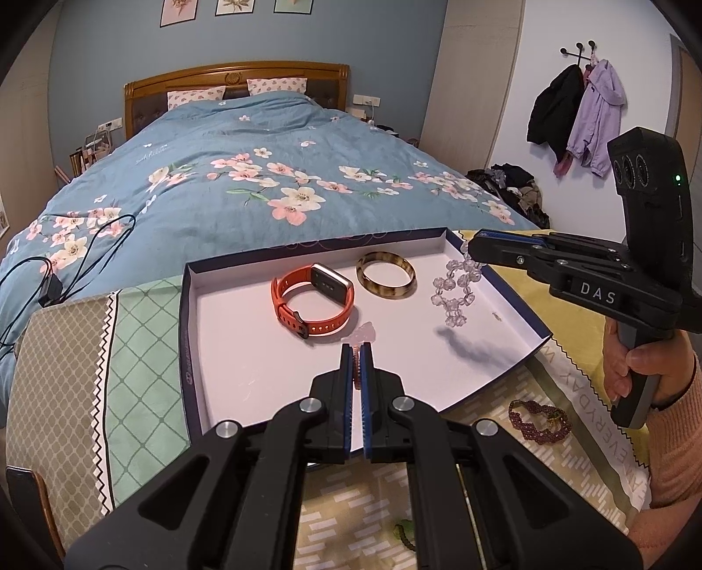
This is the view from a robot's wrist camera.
Input: Depth comparison between the tray seen at (245, 367) and the orange watch seen at (327, 282): which is farther? Reply in plain English.
Output: Checking the tray seen at (245, 367) against the orange watch seen at (327, 282), the farther from the camera turns out to be the orange watch.
Input: Give me the range from the camera to the blue quilt seen at (184, 190). Reply in plain English.
Output: The blue quilt seen at (184, 190) is at a depth of 45.6 cm.
Input: Measure the width of the orange watch seen at (327, 282) from the image. Reply in plain English.
Output: The true width of the orange watch seen at (327, 282) is 6.6 cm.
